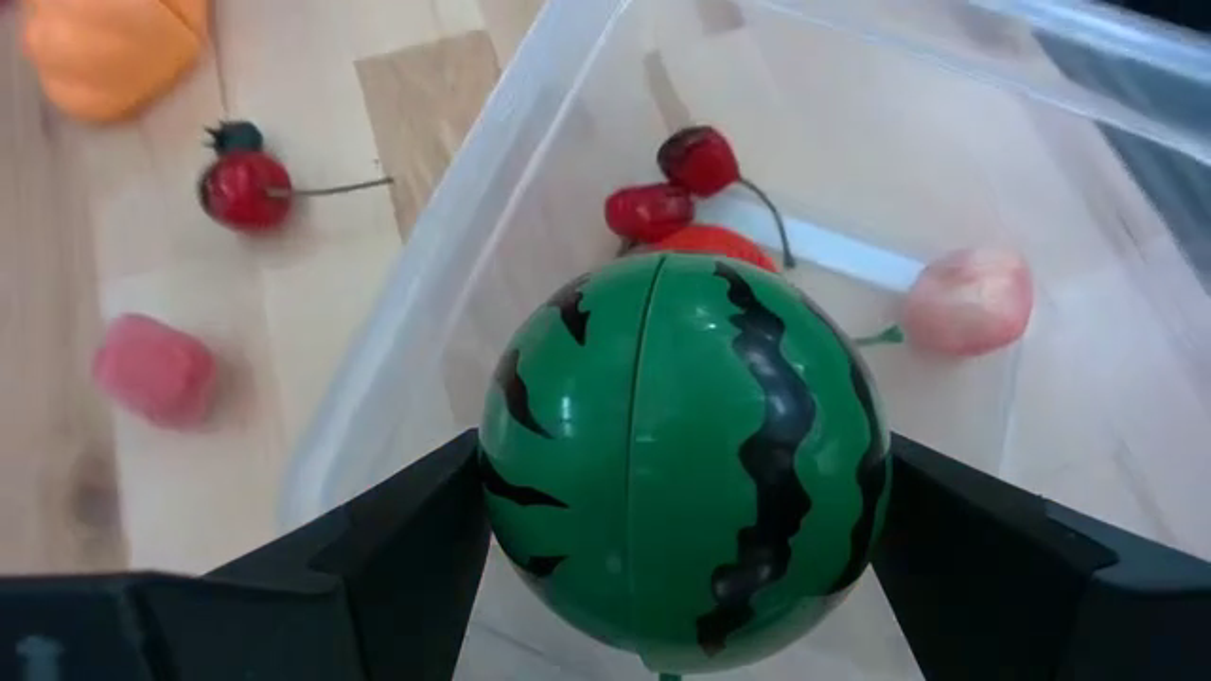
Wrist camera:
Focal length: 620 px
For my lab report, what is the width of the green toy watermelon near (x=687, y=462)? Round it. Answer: ~5 centimeters.
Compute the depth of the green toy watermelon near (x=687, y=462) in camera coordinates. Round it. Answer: ~7 centimeters.
